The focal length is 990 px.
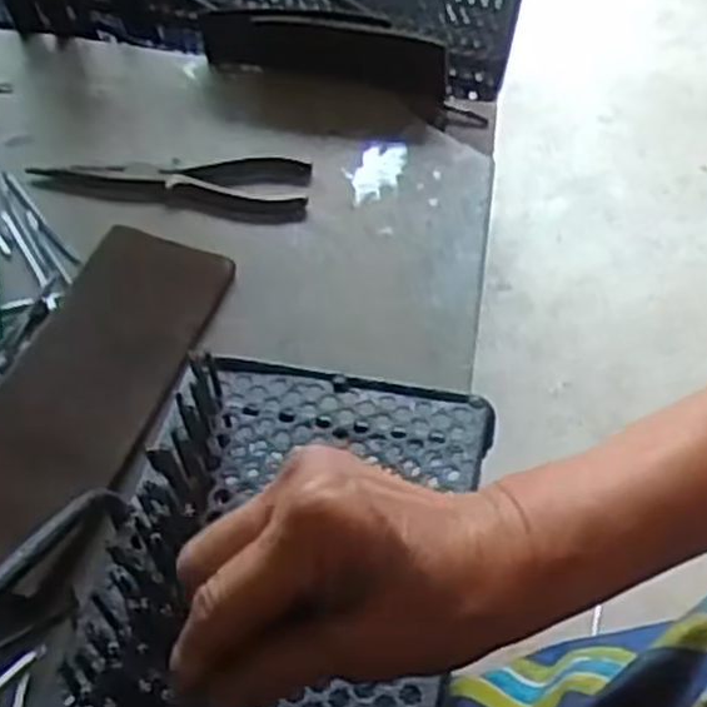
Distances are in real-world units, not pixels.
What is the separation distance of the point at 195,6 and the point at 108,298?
0.35 meters

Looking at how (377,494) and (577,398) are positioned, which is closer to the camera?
(377,494)

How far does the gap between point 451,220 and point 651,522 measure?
38.1cm

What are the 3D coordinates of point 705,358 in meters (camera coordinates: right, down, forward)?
(0.445, 0.006, 1.239)

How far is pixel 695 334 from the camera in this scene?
4.192 ft

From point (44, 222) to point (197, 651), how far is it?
440mm

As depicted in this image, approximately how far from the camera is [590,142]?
1.57 meters

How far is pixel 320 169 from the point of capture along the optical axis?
2.311 ft

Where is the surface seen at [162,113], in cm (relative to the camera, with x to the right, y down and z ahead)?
(-13.9, -17.5, 74.2)

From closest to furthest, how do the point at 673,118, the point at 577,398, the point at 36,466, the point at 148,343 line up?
the point at 36,466
the point at 148,343
the point at 577,398
the point at 673,118

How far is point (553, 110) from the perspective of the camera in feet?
5.38

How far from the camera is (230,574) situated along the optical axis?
0.30 m

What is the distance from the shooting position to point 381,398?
472 mm

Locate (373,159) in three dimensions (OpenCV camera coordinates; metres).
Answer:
(0.015, -0.138, 0.717)

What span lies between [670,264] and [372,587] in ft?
3.91

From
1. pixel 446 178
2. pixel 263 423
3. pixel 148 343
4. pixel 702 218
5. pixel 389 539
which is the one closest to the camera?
pixel 389 539

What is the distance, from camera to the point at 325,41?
75.4 cm

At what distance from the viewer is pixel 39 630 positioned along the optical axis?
1.569 feet

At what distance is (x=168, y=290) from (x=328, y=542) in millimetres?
346

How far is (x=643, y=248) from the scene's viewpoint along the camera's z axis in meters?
1.41

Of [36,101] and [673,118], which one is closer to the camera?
[36,101]

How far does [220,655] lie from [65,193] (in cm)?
46.5

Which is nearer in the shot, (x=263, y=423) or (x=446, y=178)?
(x=263, y=423)
